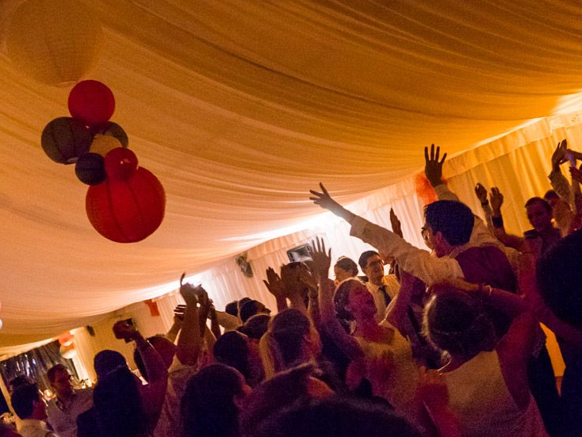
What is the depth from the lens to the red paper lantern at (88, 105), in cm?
308.6
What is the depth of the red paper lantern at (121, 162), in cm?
298.4
